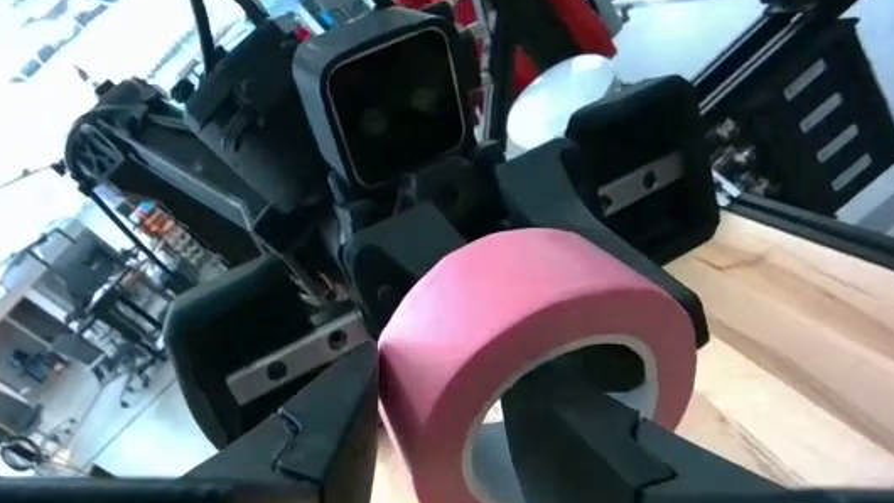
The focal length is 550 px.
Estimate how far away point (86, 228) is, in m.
4.803
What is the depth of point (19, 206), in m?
4.318
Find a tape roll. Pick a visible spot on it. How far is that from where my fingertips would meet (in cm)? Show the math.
Where the fingertips would meet: pixel (445, 380), depth ≈ 11.0 cm
Tape roll: pixel (528, 299), depth ≈ 8.6 cm
Forward = object depth - fingertip depth = 8.6 - 11.0 = -2.4 cm
Right of the fingertips ≈ 1.1 cm
Down from the fingertips ≈ -1.7 cm
Total distance = √(forward² + right² + down²) = √((-2.4)² + 1.1² + (-1.7)²) = 3.1 cm
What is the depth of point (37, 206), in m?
4.389
